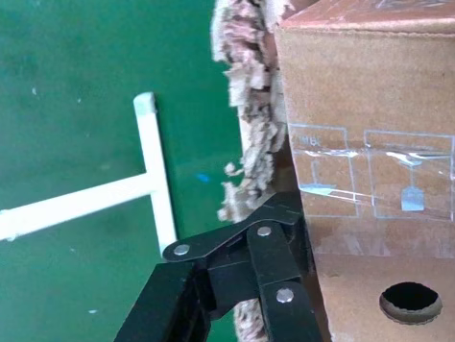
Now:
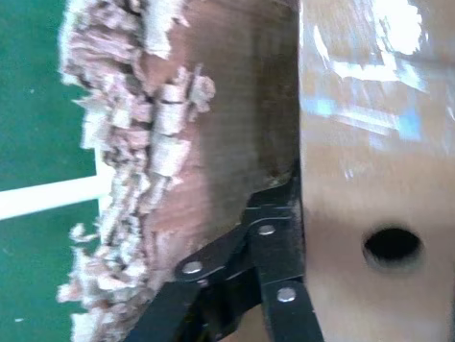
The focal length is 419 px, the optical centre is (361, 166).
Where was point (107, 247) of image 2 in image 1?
[249, 179]
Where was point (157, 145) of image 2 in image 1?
[277, 102]
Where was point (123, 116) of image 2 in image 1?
[257, 80]
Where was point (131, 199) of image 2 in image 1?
[265, 141]
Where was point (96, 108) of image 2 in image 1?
[237, 76]
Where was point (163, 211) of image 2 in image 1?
[286, 152]
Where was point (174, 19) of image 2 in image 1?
[285, 6]
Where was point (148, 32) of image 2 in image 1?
[267, 17]
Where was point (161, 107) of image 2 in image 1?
[277, 73]
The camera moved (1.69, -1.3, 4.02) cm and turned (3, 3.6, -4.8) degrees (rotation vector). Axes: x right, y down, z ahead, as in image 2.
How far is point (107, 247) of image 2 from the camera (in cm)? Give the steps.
Same point in image 1: (249, 179)
Lens distortion: small
Corrected for the turn = (249, 179) rotated by (-3, -3.6, 4.8) degrees = (218, 191)
Parallax in x = 218 − 107 = 111 px
Pixels from centre = 218 − 361 = -143 px
Depth = (focal length × move right − pixels from centre × move ahead) / parallax = (419 × 1.69 − (-143) × 4.02) / 111 = (708.11 − (-574.86)) / 111 = 1282.97 / 111 = 11.6 cm
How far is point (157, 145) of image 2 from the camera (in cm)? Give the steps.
Same point in image 1: (277, 102)
Lens distortion: small
Corrected for the turn = (277, 102) rotated by (-3, -3.6, 4.8) degrees = (255, 116)
Parallax in x = 255 − 157 = 98 px
Pixels from centre = 255 − 361 = -106 px
Depth = (focal length × move right − pixels from centre × move ahead) / parallax = (419 × 1.69 − (-106) × 4.02) / 98 = (708.11 − (-426.12)) / 98 = 1134.23 / 98 = 11.6 cm
